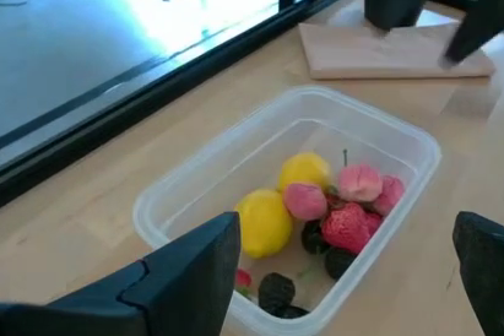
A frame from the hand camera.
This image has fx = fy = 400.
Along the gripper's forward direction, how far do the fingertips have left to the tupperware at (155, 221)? About 9.7cm.
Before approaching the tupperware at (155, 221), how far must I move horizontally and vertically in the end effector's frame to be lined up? 9.3cm to the left, 4.9cm down.
